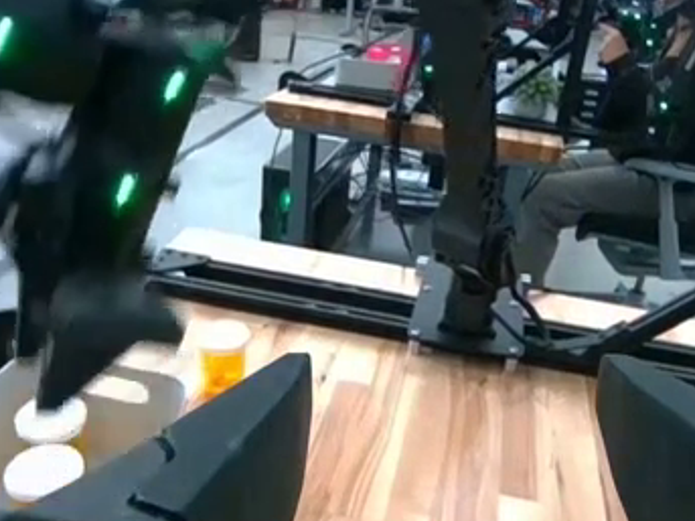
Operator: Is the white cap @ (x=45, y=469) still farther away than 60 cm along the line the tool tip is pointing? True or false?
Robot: False.
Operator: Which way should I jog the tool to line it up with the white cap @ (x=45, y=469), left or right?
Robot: left
